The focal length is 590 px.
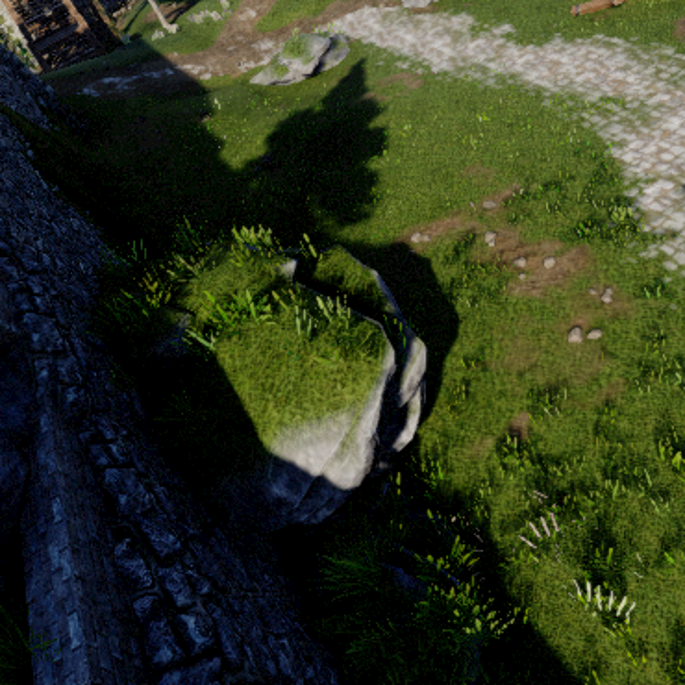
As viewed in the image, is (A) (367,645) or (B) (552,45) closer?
(A) (367,645)

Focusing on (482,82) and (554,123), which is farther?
(482,82)

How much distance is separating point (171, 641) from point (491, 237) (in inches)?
454

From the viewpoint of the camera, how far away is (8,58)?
22619 millimetres

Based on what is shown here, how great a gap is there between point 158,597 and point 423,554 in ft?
15.1

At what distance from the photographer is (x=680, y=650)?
7.48 metres

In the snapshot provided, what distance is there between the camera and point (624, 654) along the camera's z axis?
7674 millimetres

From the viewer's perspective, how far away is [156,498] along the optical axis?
25.7 ft

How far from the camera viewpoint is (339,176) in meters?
18.7

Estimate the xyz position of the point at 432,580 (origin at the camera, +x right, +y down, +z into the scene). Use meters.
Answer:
(1.33, 3.52, 8.43)

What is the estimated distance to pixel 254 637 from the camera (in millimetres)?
6733

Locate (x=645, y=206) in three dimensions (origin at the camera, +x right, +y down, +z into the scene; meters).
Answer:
(6.93, -3.05, 13.47)

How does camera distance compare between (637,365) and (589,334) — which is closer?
(637,365)

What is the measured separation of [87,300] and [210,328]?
253cm

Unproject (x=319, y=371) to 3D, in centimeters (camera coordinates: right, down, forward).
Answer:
(-32, 45, 858)

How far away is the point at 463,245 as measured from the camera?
1477cm

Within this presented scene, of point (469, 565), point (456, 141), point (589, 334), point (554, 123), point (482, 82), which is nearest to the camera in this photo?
point (469, 565)

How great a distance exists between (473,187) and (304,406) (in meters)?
10.3

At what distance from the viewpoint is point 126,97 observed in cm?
2728

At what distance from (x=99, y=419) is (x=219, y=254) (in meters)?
4.05

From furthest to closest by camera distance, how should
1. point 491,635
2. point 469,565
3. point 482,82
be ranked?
point 482,82 → point 469,565 → point 491,635

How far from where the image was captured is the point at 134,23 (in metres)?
37.7

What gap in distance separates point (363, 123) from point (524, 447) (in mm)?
14218
